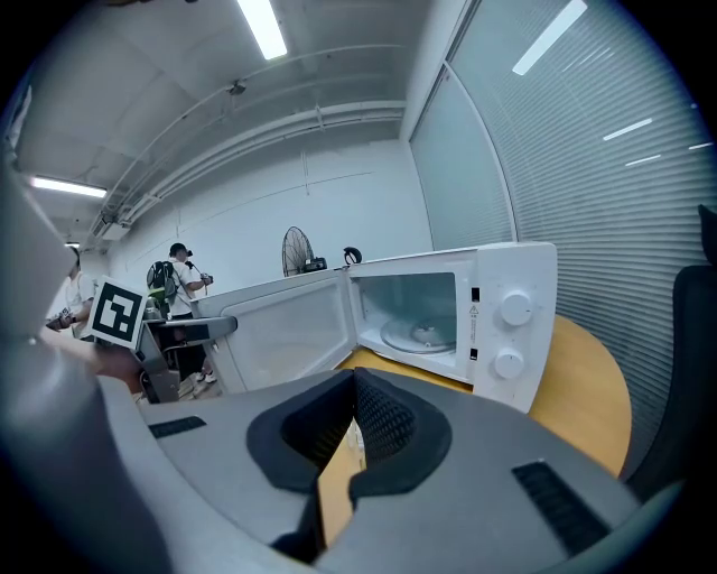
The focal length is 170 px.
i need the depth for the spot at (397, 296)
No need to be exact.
0.6 m
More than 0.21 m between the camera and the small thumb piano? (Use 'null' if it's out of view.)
null
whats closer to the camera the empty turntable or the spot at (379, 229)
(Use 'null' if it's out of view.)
the empty turntable
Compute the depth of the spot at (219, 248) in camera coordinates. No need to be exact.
2.1 m
